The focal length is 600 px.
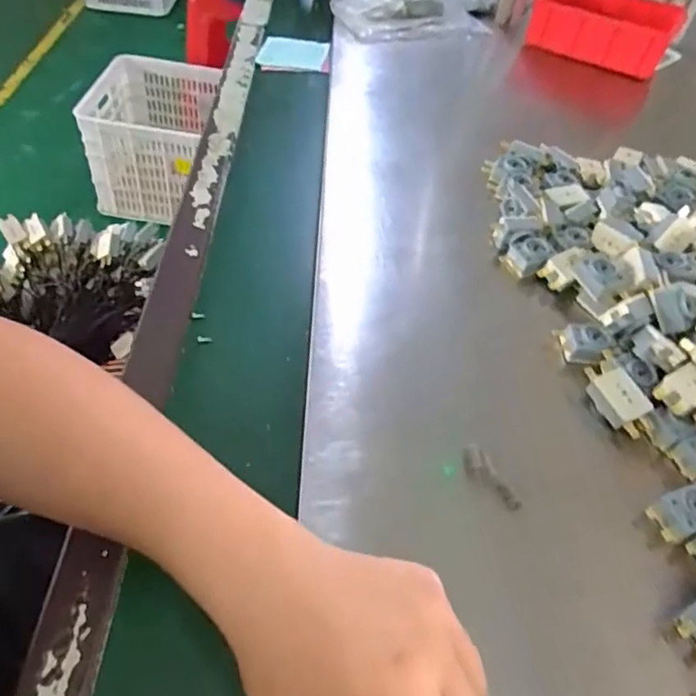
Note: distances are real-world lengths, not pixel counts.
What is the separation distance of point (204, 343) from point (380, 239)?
0.698 meters

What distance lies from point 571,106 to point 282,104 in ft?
1.467

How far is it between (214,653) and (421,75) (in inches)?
33.38

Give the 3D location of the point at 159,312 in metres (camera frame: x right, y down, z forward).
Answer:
(-0.156, -0.030, 0.491)

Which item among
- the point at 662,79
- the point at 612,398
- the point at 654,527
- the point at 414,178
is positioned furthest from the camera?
the point at 662,79

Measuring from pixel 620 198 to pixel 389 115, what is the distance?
1.538 feet

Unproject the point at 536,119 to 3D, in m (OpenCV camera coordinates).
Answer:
(0.289, -0.352, 0.925)

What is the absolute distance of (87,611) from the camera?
13.31 inches

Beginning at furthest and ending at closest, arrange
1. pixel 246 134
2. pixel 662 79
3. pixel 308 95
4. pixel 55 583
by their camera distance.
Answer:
pixel 662 79 > pixel 308 95 > pixel 246 134 > pixel 55 583

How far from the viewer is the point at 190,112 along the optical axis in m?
1.900

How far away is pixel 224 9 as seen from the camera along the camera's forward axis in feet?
6.162

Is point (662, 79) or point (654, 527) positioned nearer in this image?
point (654, 527)

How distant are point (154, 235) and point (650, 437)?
0.725 m

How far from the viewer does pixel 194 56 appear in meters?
2.113

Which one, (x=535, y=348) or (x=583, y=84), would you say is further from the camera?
(x=583, y=84)

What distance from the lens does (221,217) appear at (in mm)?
593

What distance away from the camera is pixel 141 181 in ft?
5.546

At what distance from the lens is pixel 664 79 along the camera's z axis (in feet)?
3.793

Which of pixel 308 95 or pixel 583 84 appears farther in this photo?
pixel 583 84

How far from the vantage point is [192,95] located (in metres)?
1.845

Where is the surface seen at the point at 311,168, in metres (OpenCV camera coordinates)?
(-0.041, -0.195, 0.646)

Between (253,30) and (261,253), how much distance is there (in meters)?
0.508

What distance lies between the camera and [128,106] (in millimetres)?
1819
